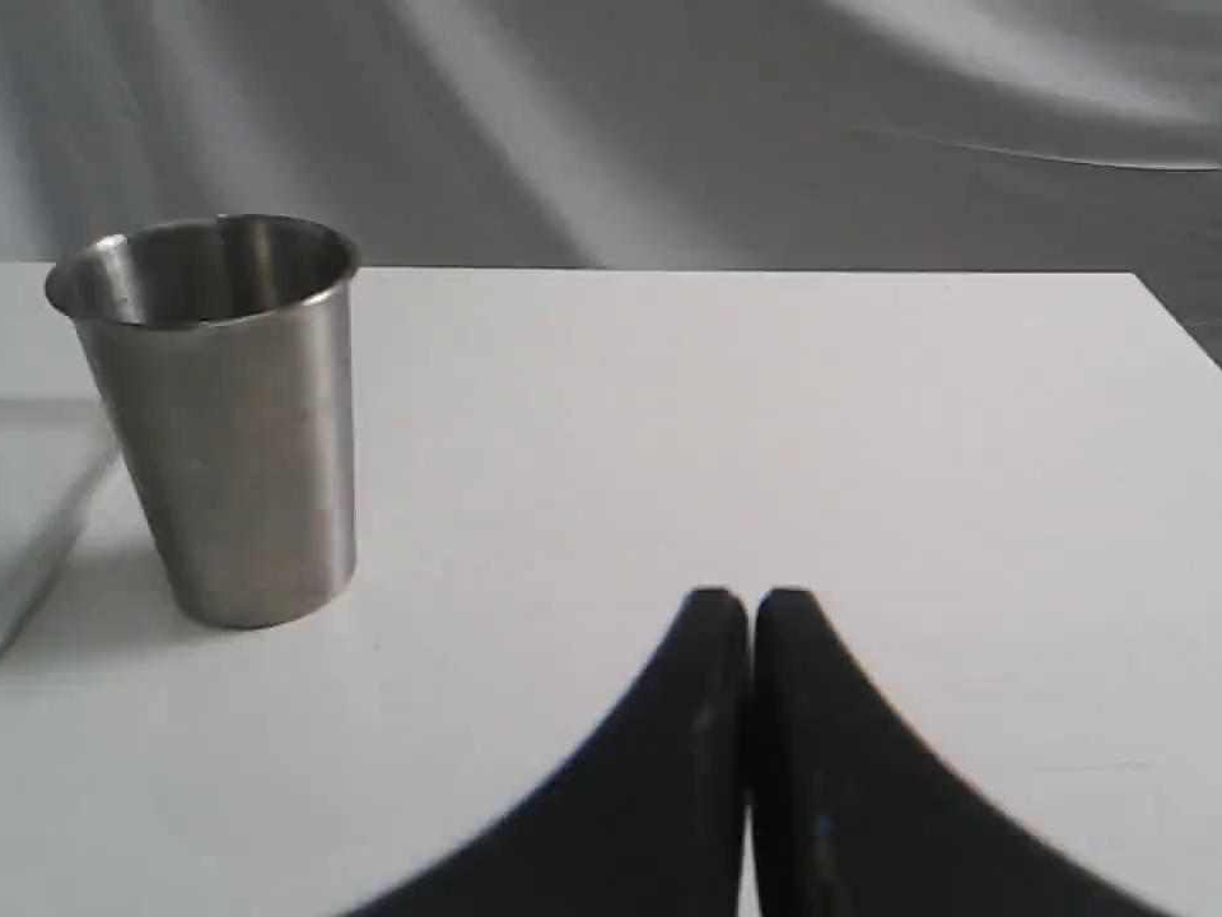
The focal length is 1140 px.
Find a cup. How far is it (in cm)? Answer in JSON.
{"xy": [224, 422], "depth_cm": 33.9}
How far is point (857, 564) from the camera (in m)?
0.442
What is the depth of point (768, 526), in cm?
45.8
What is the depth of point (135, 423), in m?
0.340
